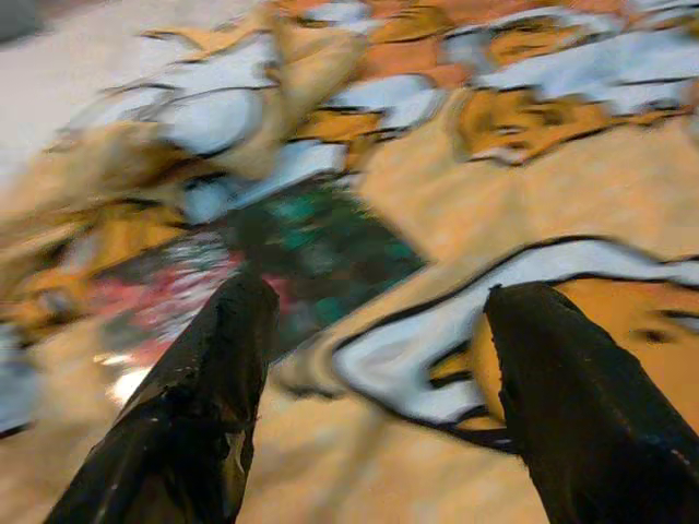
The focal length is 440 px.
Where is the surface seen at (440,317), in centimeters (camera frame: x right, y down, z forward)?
(4.8, 3.1, 23.6)

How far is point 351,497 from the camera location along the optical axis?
19.0 cm

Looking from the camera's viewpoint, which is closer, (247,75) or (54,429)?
(54,429)

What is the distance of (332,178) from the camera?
1.144 ft

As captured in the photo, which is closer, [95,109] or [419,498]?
[419,498]

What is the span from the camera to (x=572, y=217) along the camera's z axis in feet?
0.882

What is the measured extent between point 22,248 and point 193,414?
335 millimetres

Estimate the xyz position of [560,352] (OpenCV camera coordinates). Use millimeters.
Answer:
(35, 15, 73)

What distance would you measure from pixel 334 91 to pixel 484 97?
147mm

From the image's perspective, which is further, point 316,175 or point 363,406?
point 316,175

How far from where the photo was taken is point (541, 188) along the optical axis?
29.4 cm

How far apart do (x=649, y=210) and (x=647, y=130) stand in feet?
0.299

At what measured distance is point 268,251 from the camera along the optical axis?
11.86 inches

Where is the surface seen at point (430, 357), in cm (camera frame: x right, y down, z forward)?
(4.1, 4.9, 22.2)

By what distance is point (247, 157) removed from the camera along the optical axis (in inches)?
13.74

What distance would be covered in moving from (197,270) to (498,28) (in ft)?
1.427

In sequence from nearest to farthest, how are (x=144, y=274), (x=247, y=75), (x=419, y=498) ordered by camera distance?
1. (x=419, y=498)
2. (x=144, y=274)
3. (x=247, y=75)

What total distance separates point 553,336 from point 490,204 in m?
0.229

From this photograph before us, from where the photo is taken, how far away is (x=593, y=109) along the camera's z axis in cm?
34.7

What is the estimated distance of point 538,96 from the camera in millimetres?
375

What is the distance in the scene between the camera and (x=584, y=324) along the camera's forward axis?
77 mm

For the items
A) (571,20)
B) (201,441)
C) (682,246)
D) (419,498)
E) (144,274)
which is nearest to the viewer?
(201,441)

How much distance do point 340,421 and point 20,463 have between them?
202mm
